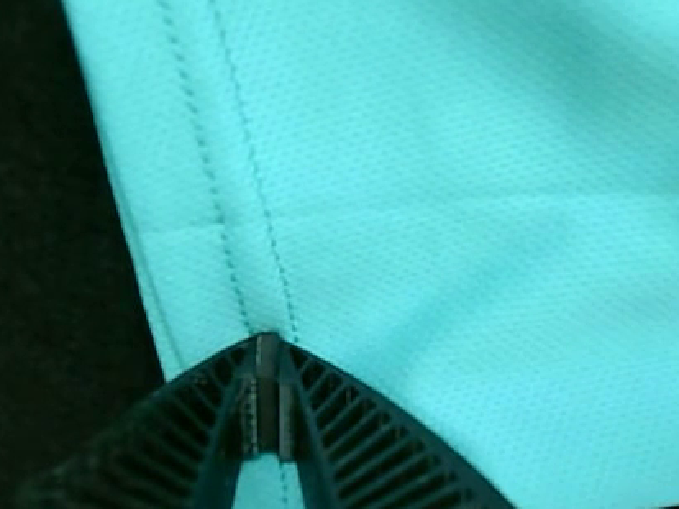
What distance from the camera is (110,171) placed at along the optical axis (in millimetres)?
139

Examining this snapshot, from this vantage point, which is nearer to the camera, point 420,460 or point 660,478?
point 420,460

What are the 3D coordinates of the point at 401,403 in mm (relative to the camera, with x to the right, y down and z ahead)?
(12, 28, 142)

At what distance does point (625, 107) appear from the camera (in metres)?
0.15

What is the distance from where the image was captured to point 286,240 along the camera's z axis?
0.457 ft

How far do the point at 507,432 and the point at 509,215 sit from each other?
0.04m

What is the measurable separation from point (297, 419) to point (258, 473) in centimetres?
3.0

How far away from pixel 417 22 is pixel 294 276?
5.4 cm

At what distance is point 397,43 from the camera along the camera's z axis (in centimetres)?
14.3

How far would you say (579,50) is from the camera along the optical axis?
144 mm

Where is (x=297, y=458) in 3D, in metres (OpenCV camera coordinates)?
(-0.007, 0.032, 0.118)

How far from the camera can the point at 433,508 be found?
9.2cm

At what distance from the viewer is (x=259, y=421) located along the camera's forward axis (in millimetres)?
122

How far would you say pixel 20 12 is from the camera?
143 mm

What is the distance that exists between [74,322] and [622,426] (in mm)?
112

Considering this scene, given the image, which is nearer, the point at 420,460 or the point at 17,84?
the point at 420,460
